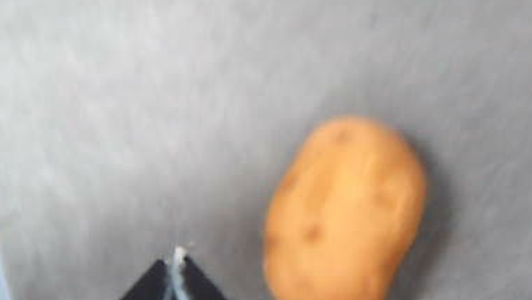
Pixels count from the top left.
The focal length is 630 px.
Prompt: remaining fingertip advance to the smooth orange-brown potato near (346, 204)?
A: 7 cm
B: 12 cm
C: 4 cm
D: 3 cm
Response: B

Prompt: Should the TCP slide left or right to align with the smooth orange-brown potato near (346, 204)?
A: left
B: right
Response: B

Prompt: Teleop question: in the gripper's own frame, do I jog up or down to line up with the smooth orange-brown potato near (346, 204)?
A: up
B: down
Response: B

